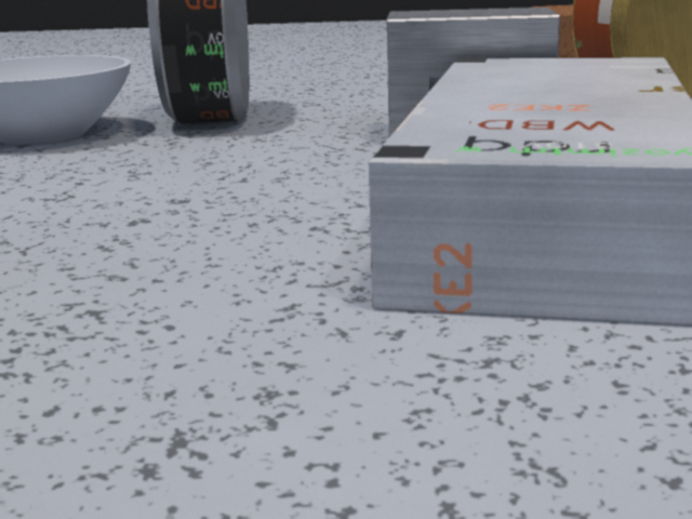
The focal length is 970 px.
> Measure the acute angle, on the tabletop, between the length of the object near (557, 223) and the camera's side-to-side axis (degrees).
77 degrees
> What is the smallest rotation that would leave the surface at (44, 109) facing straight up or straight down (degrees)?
52 degrees
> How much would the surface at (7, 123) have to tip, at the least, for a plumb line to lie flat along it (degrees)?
43 degrees
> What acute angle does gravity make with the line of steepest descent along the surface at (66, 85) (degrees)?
20 degrees
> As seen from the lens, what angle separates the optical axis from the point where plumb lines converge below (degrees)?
71 degrees
